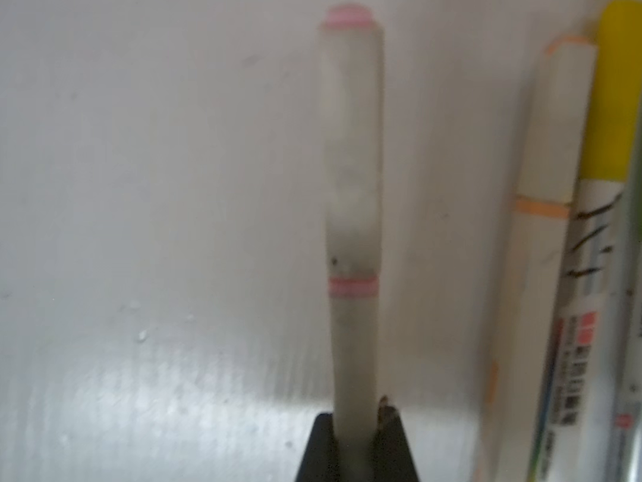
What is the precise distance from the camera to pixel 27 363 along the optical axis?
0.123 m

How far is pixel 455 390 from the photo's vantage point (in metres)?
0.119

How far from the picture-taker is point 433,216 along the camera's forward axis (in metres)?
0.110

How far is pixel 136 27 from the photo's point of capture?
105 mm

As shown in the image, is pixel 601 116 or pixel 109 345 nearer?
pixel 601 116

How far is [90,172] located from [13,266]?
0.033 meters

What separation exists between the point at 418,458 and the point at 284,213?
8.0cm

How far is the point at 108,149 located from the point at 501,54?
10.9cm

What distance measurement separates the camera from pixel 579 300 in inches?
4.11

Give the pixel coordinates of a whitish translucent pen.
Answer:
(353, 229)

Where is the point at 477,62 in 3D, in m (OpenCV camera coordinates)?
(0.043, -0.046, 0.102)

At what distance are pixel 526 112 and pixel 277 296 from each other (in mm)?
85

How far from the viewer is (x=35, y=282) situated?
0.118 m

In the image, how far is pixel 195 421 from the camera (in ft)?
0.404

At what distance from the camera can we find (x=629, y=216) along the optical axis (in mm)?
107

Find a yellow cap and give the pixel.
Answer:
(614,96)

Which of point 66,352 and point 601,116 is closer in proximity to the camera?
point 601,116

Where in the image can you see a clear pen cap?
(353, 137)

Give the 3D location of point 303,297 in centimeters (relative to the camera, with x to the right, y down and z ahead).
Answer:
(-0.4, 1.4, 11.5)
